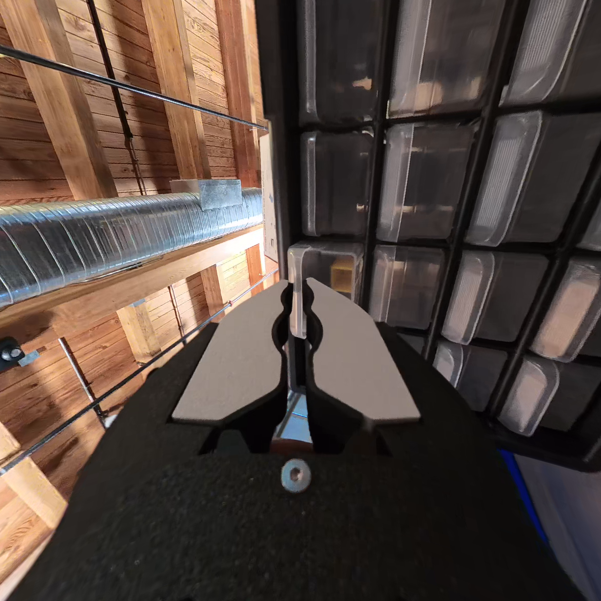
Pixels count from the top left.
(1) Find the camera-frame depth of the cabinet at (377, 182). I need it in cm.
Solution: The camera is 13.8cm from the cabinet at (377, 182).
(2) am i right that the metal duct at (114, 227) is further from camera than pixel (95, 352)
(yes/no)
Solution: No.
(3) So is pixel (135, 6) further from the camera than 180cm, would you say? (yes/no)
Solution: Yes.
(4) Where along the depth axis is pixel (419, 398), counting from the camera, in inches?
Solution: It's roughly 2.7in from the lens.
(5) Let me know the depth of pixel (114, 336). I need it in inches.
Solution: Close to 103.5in.
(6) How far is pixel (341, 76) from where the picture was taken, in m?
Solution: About 0.124m.
